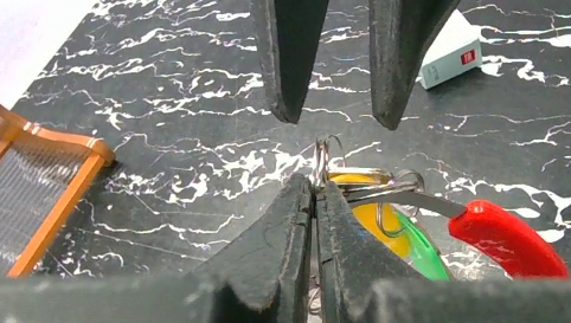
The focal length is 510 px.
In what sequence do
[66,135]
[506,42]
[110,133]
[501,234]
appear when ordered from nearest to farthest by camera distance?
[501,234]
[506,42]
[66,135]
[110,133]

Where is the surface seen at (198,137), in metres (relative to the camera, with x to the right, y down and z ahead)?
(-0.086, -0.024, 0.522)

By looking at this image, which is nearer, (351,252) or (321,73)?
(351,252)

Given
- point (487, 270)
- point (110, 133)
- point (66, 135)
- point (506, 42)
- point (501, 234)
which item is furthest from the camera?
point (110, 133)

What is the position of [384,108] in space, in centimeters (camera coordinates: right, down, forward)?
(2.8, -1.5, 14.0)

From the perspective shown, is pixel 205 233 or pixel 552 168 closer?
pixel 552 168

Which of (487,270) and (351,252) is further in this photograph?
(487,270)

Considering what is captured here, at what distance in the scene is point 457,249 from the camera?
346mm

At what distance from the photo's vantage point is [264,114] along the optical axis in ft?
1.65

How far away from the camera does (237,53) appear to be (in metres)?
0.58

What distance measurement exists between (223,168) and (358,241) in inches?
15.50

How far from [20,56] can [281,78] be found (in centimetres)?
70.3

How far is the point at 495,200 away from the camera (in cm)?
35.4

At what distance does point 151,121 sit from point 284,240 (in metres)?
0.50

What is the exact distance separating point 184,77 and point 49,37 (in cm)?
30.3

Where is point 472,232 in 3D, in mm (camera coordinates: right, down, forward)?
(59, 23, 161)

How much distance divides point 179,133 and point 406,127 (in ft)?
0.79

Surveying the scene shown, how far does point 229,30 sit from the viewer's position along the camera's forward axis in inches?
24.09

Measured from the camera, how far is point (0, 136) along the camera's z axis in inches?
23.98

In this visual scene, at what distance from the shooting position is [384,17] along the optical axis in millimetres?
132

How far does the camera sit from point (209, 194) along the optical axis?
1.544 ft

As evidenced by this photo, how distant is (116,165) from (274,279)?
1.660 ft

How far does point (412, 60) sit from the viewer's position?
0.14 m
